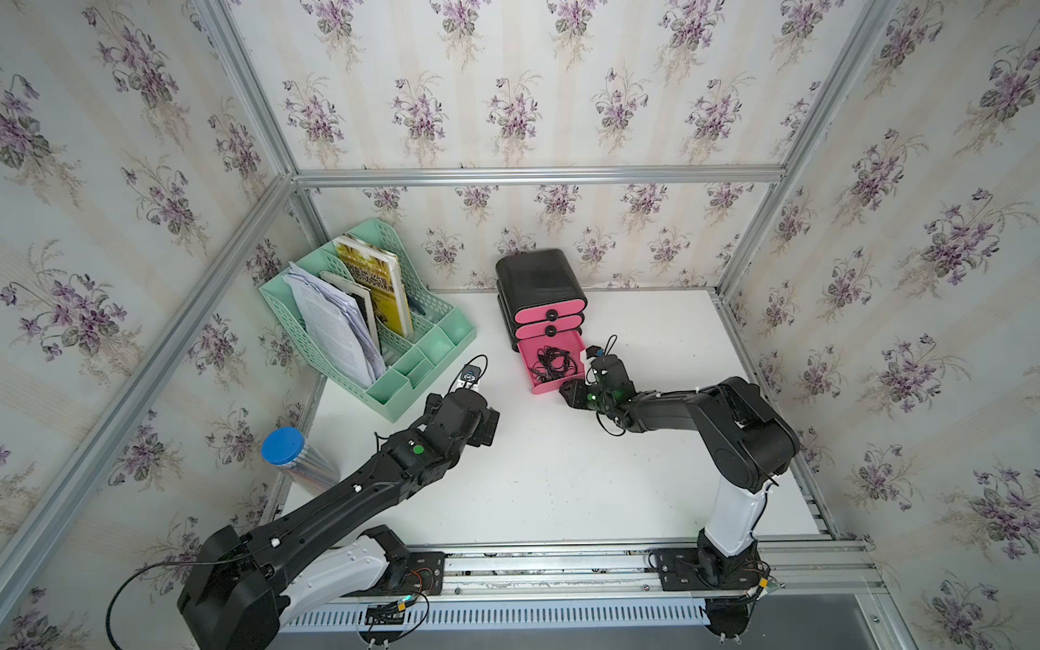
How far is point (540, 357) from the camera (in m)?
1.050
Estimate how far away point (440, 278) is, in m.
1.240
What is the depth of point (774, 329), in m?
1.061
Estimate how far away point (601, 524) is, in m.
0.814
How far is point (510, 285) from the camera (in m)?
1.023
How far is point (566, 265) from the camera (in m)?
1.064
